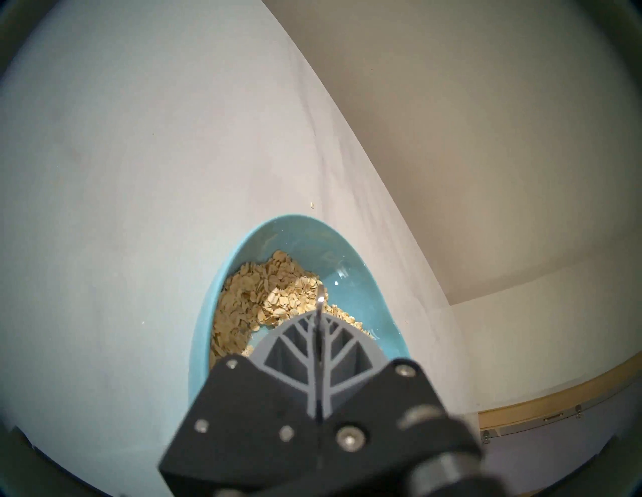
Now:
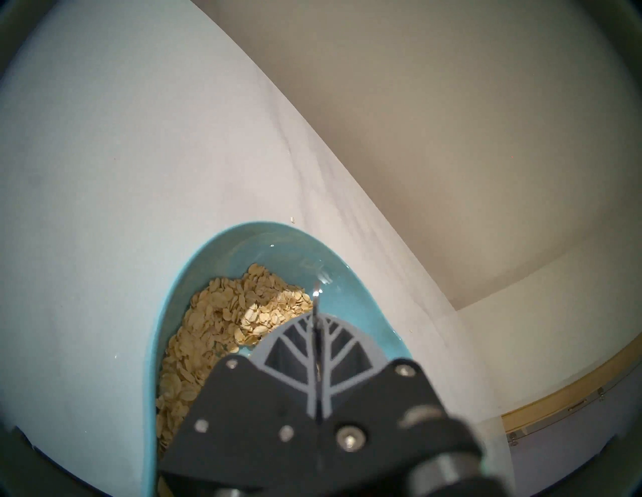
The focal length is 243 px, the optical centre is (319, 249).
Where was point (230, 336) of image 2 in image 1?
[253, 315]
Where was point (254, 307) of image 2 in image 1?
[276, 291]
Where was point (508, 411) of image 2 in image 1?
[485, 410]
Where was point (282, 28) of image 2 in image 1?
[319, 1]
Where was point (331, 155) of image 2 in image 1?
[352, 138]
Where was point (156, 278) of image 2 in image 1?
[192, 258]
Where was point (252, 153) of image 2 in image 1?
[279, 134]
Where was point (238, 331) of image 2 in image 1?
[260, 311]
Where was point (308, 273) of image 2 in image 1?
[327, 266]
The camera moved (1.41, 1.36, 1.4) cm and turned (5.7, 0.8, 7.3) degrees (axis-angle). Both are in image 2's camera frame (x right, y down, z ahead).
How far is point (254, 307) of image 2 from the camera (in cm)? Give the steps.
Same point in image 1: (276, 291)
Lens distortion: small
Corrected for the turn = (276, 291) rotated by (-5.7, -0.8, -7.3) degrees = (279, 322)
Shift in x = 279 − 254 = 25 px
Pixels from centre = 279 − 319 = -40 px
Depth = (focal length × move right − pixels from centre × move ahead) / shift = (243 × 1.41 − (-40) × 1.4) / 25 = (342.63 − (-56)) / 25 = 398.63 / 25 = 15.9 cm
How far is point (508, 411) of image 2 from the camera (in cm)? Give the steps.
Same point in image 1: (485, 410)
Lens distortion: too large to triangulate
Estimated depth ≈ 89.6 cm
